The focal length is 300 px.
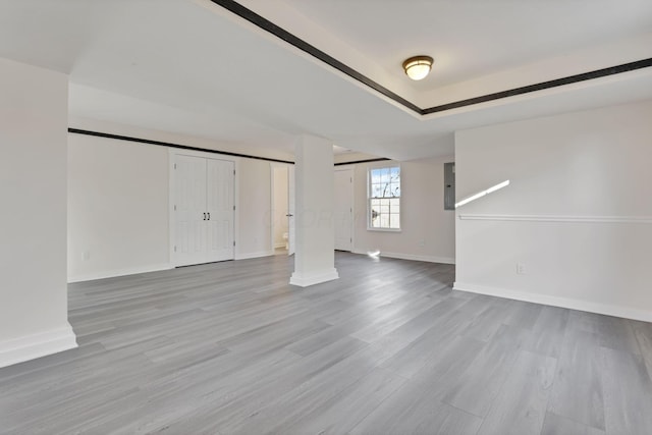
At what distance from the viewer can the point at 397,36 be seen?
98.0 inches

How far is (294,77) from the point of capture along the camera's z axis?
259 centimetres

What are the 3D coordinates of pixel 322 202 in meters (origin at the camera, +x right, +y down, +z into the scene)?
(-0.06, -0.24, 4.76)

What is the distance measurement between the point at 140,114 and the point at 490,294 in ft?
18.3

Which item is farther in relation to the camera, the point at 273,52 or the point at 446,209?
the point at 446,209

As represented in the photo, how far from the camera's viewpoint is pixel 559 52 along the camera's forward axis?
2.78 metres

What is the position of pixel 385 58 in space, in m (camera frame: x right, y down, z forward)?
(0.57, -1.52, 2.87)

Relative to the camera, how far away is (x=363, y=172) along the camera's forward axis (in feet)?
25.3

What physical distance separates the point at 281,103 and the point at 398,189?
452cm

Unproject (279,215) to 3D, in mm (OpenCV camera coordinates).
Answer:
(-1380, -61, 8938)

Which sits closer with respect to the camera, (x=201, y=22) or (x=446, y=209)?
(x=201, y=22)

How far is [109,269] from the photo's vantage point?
488 centimetres

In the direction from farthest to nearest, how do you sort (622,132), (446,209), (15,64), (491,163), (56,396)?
1. (446,209)
2. (491,163)
3. (622,132)
4. (15,64)
5. (56,396)

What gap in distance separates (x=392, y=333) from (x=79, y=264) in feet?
15.7

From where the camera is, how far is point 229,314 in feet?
10.5

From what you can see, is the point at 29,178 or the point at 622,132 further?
the point at 622,132

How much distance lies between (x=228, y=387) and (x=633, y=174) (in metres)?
4.29

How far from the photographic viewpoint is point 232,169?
655 cm

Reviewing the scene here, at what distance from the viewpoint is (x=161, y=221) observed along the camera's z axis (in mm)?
5484

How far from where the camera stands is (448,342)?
253 centimetres

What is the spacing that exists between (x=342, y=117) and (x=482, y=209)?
88.5 inches

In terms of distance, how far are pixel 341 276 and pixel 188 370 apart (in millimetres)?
3182

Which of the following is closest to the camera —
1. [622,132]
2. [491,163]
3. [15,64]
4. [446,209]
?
[15,64]
